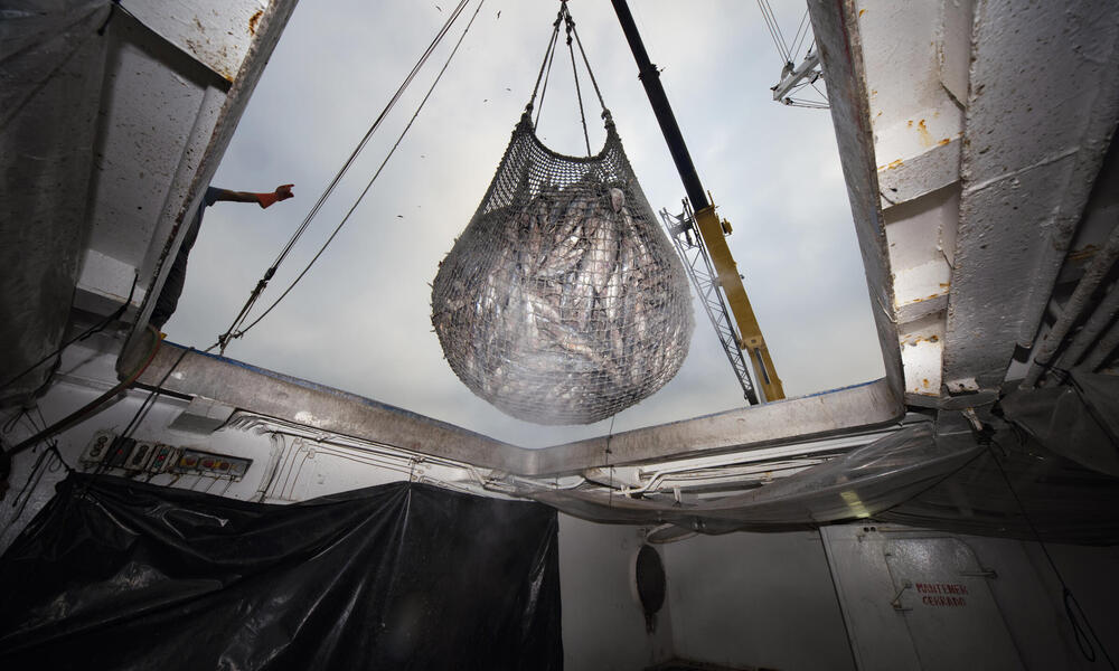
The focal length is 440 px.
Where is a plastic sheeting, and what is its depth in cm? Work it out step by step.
Location: (796, 493)
Edge pixels: (524, 493), (980, 450)
Size in pixels = √((980 − 524)² + (493 − 450)²) = 458 px
Physical size ≈ 356.6 cm
Depth = focal length × physical size / size in pixels = 440 × 356.6 / 458 = 342.6 cm
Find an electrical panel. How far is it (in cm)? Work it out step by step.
Location: (160, 459)
Edge pixels: (86, 450), (247, 470)
Size in pixels = √((247 − 86)² + (470 − 450)²) = 162 px
Physical size ≈ 111.8 cm
Depth = focal length × physical size / size in pixels = 440 × 111.8 / 162 = 303.7 cm
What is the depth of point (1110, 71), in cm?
124.2
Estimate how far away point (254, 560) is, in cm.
288.4
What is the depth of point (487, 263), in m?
2.592
